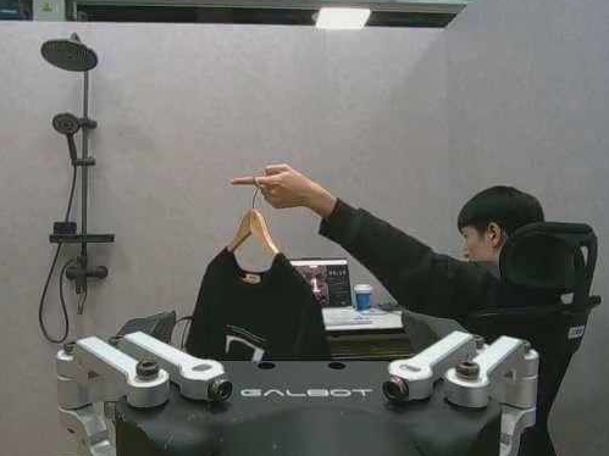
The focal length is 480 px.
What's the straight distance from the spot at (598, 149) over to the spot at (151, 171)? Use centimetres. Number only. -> 178
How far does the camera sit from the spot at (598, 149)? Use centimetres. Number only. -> 148
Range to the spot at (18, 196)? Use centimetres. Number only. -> 214
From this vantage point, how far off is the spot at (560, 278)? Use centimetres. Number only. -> 104
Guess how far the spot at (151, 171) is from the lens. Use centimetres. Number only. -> 224
